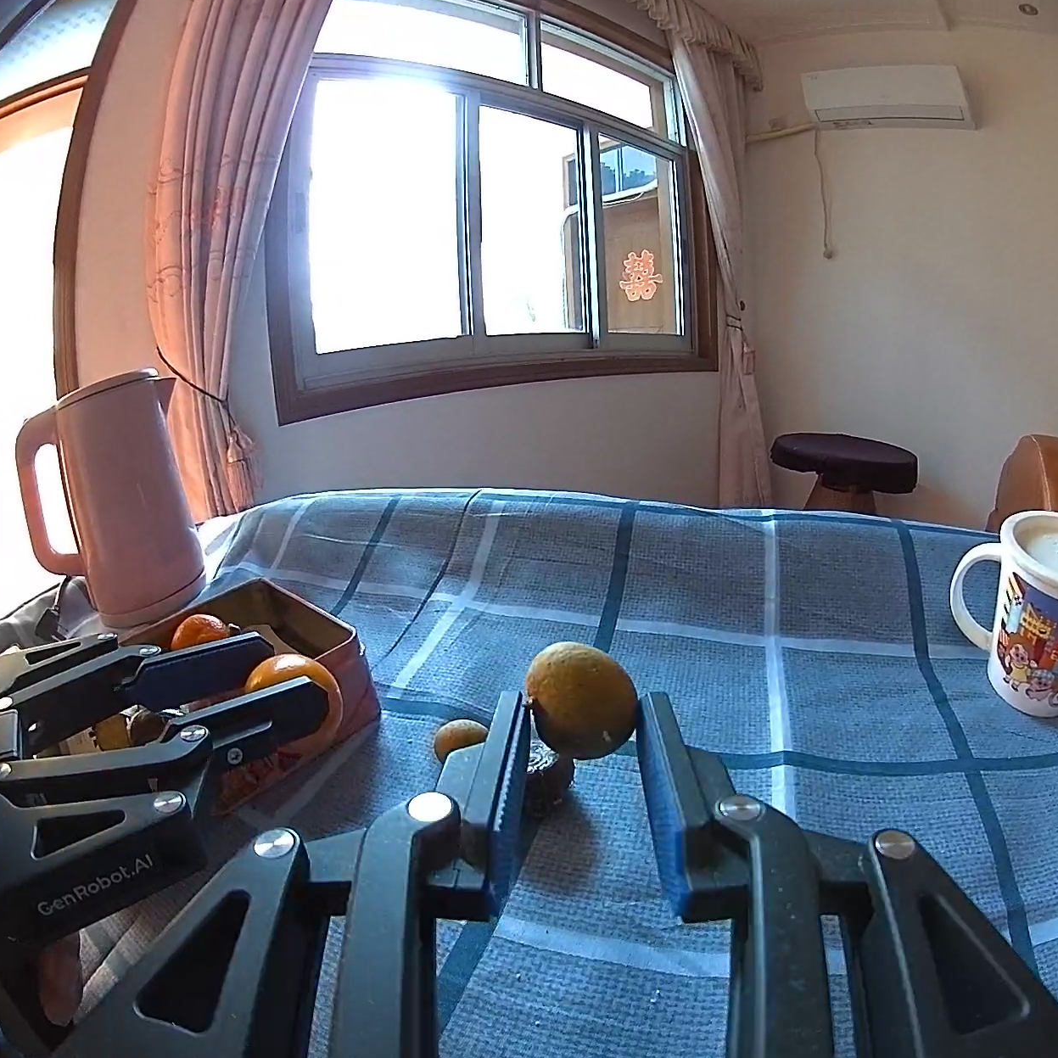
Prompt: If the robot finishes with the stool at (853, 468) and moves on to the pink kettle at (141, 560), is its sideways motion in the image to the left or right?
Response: left

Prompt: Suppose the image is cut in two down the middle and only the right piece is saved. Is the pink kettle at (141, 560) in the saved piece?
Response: no

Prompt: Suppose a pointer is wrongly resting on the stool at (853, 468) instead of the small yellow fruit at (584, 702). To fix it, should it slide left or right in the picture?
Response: left

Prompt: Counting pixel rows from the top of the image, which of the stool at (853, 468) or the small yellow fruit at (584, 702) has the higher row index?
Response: the small yellow fruit

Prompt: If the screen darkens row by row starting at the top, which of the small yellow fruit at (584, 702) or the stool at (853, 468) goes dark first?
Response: the stool

